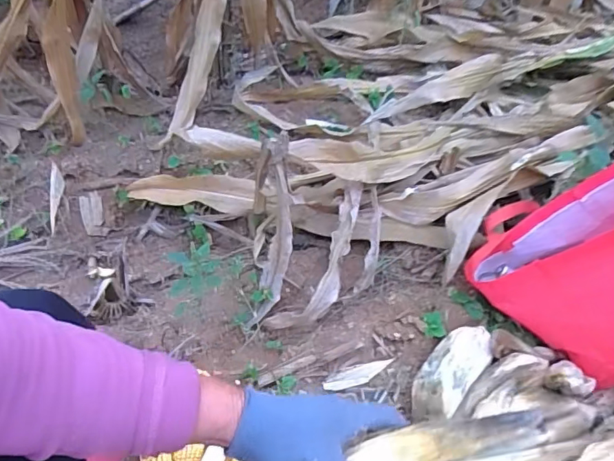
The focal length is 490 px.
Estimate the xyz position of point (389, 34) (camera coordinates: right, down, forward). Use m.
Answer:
(0.266, -0.668, 1.776)

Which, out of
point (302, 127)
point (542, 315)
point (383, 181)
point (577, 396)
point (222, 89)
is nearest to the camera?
point (577, 396)

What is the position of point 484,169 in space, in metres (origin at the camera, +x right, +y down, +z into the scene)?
(0.362, -0.126, 1.098)

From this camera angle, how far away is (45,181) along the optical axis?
124.2 cm

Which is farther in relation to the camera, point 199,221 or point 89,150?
point 89,150

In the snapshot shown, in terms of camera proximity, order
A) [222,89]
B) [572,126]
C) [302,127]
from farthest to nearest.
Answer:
[222,89], [302,127], [572,126]

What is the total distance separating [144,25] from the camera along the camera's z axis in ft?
7.891

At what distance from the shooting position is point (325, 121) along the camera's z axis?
146.5 centimetres

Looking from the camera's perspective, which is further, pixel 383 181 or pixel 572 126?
pixel 572 126

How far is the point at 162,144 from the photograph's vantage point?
1320 mm

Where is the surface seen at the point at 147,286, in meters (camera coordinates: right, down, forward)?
(-0.354, 0.123, 1.042)

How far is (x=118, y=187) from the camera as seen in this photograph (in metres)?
1.237

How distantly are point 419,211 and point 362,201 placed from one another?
0.122 m

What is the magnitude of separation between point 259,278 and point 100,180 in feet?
1.894

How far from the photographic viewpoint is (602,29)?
1.947 m

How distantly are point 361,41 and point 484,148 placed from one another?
0.706m

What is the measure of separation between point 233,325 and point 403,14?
4.199 ft

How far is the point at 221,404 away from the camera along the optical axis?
0.342 metres

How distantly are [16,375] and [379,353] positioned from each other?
66.6cm

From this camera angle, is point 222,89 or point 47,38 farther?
point 222,89

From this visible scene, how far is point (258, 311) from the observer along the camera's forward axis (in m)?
0.923

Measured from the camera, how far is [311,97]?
1549 millimetres

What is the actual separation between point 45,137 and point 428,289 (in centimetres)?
113.7
